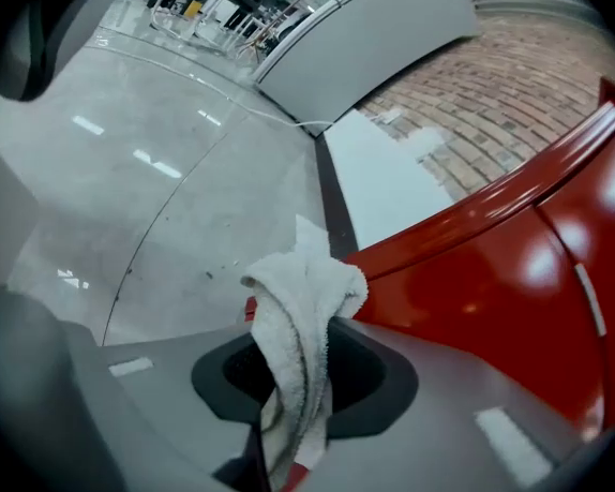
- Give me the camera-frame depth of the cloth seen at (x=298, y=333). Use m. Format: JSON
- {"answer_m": 0.075}
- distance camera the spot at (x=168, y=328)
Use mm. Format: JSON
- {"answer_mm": 146}
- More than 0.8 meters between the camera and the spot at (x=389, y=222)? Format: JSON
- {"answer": false}
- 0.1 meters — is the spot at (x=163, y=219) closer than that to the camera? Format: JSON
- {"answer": false}
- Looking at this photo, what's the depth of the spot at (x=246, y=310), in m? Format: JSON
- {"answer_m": 0.210}
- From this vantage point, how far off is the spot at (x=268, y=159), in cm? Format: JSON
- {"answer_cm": 46.1}
